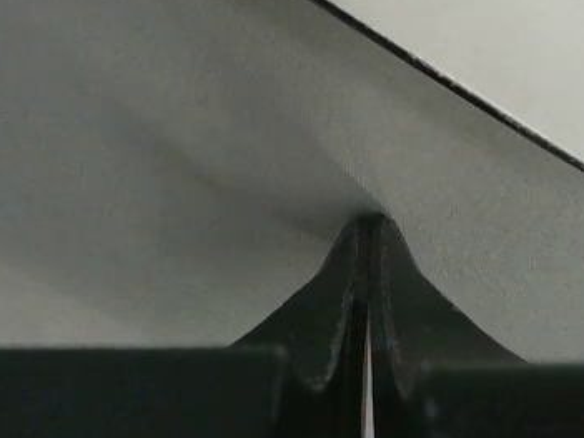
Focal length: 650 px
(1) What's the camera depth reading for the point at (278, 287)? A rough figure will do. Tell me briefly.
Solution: Depth: 6 inches.
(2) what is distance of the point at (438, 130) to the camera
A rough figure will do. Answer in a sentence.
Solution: The point at (438, 130) sits about 5 inches away.
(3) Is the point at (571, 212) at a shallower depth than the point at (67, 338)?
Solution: yes
